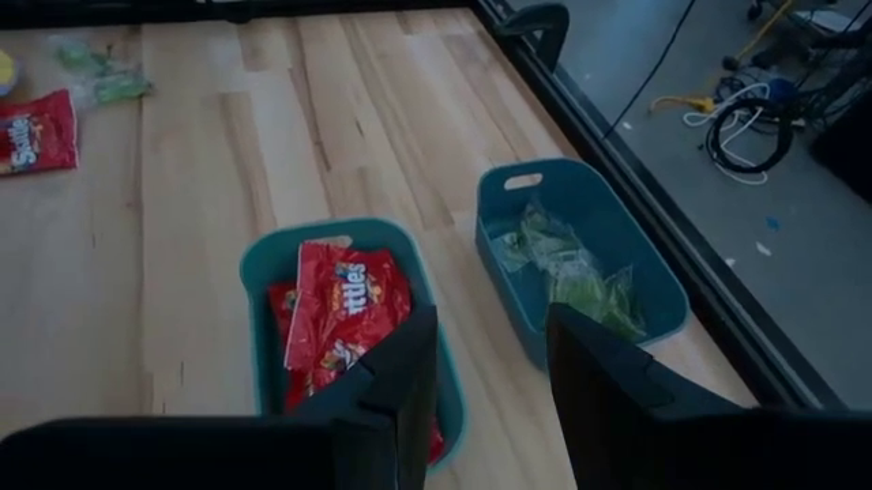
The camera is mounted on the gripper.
Pretend the robot grabs the red candy packet at (x=37, y=123) and brings it to the small teal bin at (x=577, y=196). Does the gripper carry it left or right in the frame?
Right.
Down or up — which way should the gripper shift in the frame to retreat from the red candy packet at (x=37, y=123)?
Down.
